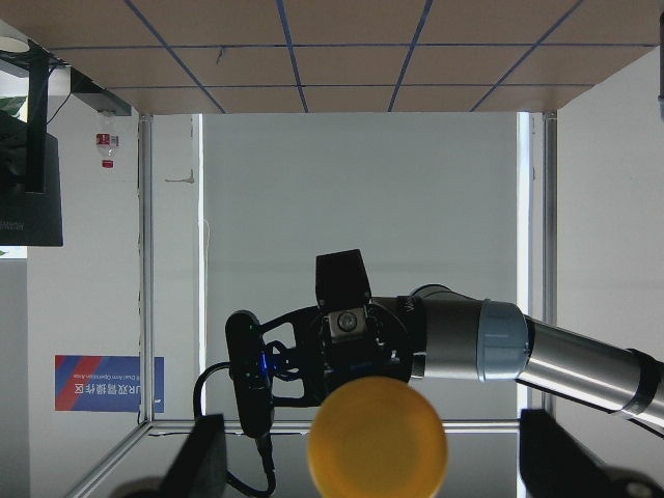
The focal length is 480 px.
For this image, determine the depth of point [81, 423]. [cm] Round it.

253 cm

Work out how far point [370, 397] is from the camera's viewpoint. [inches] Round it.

6 in

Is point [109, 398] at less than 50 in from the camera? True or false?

false

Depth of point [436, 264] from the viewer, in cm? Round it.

250 cm

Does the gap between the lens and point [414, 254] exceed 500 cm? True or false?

false

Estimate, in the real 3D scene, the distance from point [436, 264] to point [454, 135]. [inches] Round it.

26 in

